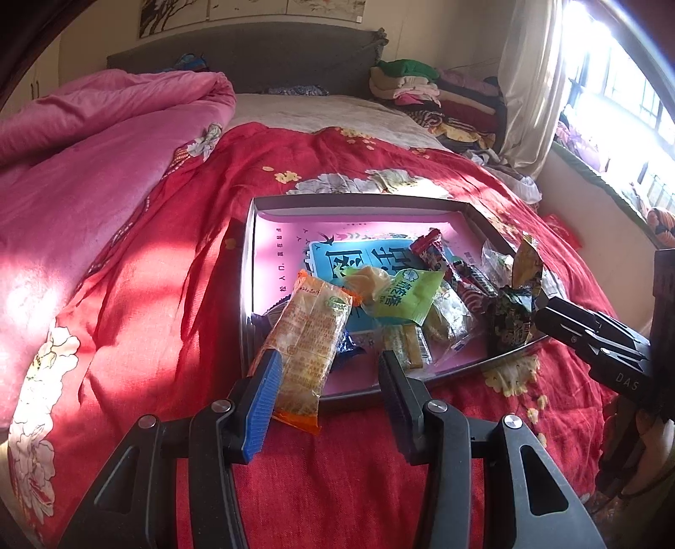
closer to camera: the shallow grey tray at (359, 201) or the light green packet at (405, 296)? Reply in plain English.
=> The light green packet is closest.
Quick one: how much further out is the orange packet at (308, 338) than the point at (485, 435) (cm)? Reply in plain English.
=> 7.7 centimetres more distance.
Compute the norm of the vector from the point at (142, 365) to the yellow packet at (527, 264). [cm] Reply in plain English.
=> 34.9 centimetres
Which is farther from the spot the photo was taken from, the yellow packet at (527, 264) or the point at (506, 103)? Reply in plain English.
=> The point at (506, 103) is the more distant one.
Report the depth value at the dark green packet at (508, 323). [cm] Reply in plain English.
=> It's roughly 18.4 centimetres from the lens.
